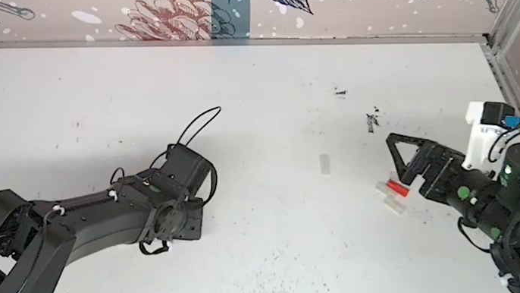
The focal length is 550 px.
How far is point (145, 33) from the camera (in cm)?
125.9
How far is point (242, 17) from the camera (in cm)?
123.3
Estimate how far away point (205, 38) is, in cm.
127.4
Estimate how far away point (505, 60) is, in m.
1.260
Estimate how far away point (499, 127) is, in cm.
67.6
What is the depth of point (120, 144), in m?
1.070
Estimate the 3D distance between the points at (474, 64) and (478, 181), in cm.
61.7
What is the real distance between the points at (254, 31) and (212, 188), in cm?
55.5
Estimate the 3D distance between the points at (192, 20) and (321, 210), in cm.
51.0
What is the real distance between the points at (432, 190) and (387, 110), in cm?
44.2
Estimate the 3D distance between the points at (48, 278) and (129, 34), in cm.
83.6
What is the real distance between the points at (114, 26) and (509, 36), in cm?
88.6
